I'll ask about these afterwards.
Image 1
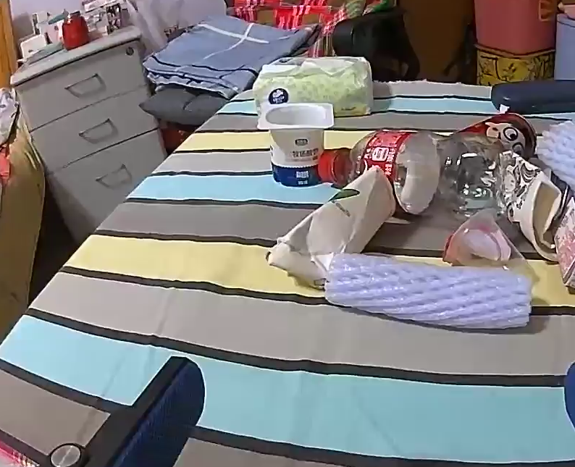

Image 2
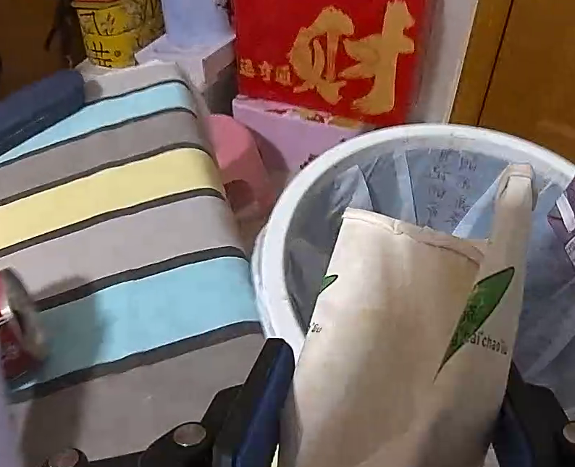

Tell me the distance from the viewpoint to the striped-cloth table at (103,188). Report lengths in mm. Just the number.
282
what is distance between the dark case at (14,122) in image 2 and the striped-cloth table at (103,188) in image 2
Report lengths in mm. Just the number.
131
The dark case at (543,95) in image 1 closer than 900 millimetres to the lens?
Yes.
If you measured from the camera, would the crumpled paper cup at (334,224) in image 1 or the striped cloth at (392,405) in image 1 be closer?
striped cloth
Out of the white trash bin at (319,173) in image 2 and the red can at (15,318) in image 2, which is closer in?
red can
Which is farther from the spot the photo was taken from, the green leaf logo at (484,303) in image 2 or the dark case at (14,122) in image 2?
dark case
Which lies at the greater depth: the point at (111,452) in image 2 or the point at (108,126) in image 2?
point at (108,126) in image 2
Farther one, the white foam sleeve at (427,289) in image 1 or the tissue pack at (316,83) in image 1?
tissue pack
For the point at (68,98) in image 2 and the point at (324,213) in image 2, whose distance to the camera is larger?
point at (68,98) in image 2
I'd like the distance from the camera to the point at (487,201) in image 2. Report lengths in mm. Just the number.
318
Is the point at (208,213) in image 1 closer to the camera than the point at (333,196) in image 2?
No.
